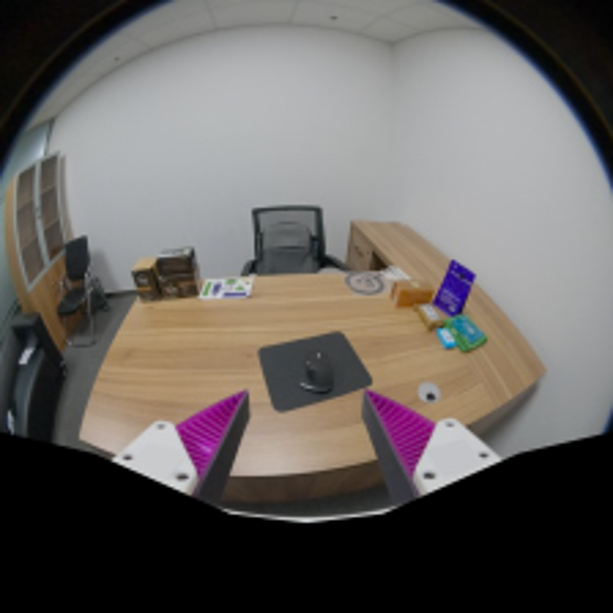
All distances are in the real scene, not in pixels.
Question: Tell me the distance between point (129, 195) and point (228, 179). Roughly is fine. Tell me briefly.
Answer: Straight line: 3 feet.

Question: Is the distance from the camera to point (302, 233) greater than the distance to point (225, 472)? (Y/N)
Answer: Y.

Question: Need the farther of point (203, 376) and point (129, 195) from the camera. Answer in a sentence.
Answer: It would be point (129, 195).

Question: Camera-to-point (414, 184) range? Roughly is fine. Answer in a sentence.
Answer: The camera is 5 feet from point (414, 184).

Question: So how far away from us is point (370, 261) in this picture? Roughly is fine. Answer in a sentence.
Answer: I'd say 5 feet.

Question: Tell me the distance from the camera to point (228, 179). Roughly is fine. Tell me briefly.
Answer: About 5 feet from the camera.

Question: what is distance between point (203, 376) and point (370, 261)
Roughly is fine. Answer in a sentence.
Answer: It's about 4 feet.

